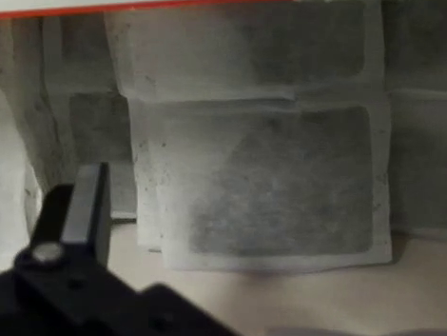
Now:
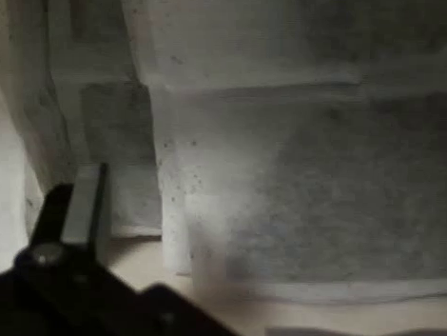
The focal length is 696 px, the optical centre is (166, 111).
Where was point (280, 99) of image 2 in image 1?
[231, 110]
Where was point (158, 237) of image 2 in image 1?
[133, 220]
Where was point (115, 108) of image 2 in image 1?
[97, 114]
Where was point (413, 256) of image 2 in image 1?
[336, 236]
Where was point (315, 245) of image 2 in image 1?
[259, 227]
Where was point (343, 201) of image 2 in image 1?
[281, 192]
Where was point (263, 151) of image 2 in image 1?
[218, 151]
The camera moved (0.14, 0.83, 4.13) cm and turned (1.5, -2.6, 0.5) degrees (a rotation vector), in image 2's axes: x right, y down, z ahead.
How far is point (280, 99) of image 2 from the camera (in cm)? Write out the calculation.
Match in image 1: (231, 110)
Lens distortion: small
With the camera's turn undone = (231, 110) rotated by (-1.5, 2.6, -0.5) degrees = (263, 128)
Parallax in y = 128 - 99 = 29 px
Pixels from centre = 128 - 111 = 17 px
Depth = (focal length × move down - pixels from centre × move ahead) / parallax = (696 × 0.83 - 17 × 4.13) / 29 = (577.68 - 70.21) / 29 = 507.47 / 29 = 17.5 cm
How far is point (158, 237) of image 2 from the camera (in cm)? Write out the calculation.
Match in image 1: (133, 220)
Lens distortion: small
With the camera's turn undone = (133, 220) rotated by (-1.5, 2.6, -0.5) degrees = (166, 239)
Parallax in x = 166 - 158 = 8 px, too small to triangulate
Estimated depth ≈ 21.8 cm
